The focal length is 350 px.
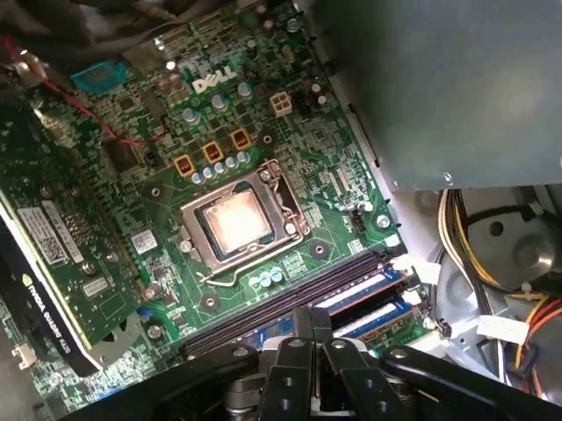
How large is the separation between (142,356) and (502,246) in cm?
24.5

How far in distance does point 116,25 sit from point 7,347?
19.6 centimetres

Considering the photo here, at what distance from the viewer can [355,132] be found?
21.9 cm

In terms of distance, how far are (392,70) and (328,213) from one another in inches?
3.56

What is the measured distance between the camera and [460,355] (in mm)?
210

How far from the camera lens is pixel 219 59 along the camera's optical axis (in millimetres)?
208

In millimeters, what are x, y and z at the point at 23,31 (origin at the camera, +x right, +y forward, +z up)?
(-93, 124, 66)

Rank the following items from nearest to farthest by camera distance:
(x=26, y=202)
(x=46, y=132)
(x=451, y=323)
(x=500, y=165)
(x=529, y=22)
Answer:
(x=529, y=22) → (x=500, y=165) → (x=26, y=202) → (x=46, y=132) → (x=451, y=323)

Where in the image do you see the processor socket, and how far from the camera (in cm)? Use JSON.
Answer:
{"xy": [235, 220], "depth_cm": 20.7}

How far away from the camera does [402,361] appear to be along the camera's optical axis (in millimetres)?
106

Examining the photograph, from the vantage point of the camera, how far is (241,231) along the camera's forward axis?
20.8cm

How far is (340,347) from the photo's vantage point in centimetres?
11.8

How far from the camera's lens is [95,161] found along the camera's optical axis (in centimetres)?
20.7

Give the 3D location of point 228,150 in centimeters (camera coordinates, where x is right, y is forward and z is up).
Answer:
(-3.2, 21.0, 3.9)

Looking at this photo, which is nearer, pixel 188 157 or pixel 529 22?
pixel 529 22

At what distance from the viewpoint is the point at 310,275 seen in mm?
216

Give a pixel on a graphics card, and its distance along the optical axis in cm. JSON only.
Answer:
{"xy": [53, 254], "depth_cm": 14.6}

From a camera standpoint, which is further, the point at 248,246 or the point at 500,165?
the point at 248,246

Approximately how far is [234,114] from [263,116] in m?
0.018
